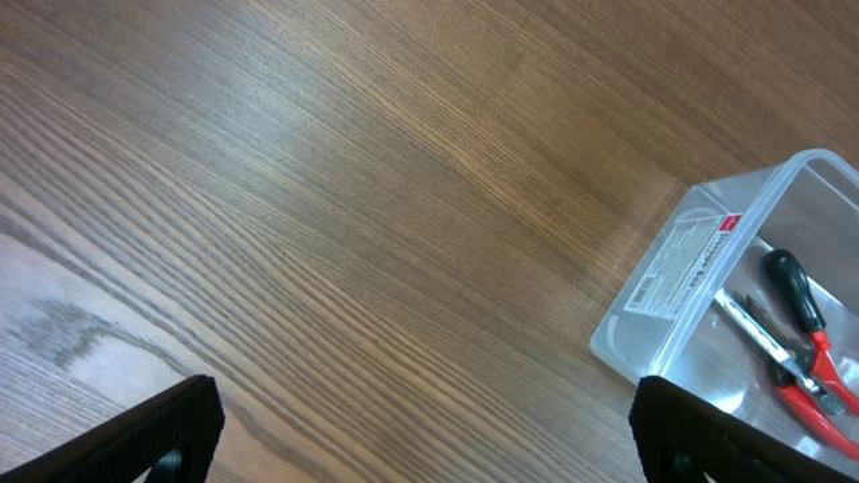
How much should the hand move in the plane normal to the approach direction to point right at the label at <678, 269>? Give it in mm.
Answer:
164 millimeters to the right, 68 millimeters down
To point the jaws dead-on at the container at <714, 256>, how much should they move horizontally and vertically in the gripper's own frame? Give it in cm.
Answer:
16.8 centimeters to the right, 4.6 centimeters down
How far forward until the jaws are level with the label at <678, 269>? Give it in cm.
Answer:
17.7 centimeters
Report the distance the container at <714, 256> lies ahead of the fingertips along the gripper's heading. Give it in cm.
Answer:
15.3 centimeters
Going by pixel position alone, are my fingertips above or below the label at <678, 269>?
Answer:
below
